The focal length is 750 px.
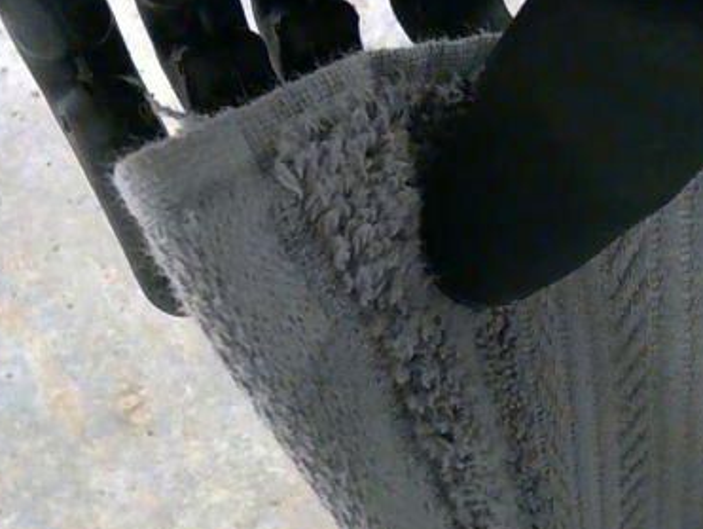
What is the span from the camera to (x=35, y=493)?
0.674 meters

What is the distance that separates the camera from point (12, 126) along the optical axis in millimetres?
785

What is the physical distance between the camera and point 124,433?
27.49 inches

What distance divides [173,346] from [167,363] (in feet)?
0.057

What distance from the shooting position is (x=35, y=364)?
0.710m

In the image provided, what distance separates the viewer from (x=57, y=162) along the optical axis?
776mm

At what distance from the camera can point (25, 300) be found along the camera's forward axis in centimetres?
72.9

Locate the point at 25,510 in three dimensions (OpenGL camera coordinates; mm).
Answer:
(-289, -219, -669)

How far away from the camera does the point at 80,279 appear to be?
29.15 inches

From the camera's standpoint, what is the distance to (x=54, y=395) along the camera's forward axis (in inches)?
27.67

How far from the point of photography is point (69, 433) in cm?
69.4

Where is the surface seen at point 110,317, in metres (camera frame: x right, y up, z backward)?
(-0.231, -0.052, -0.731)

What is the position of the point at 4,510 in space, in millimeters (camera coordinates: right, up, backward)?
(-306, -219, -667)
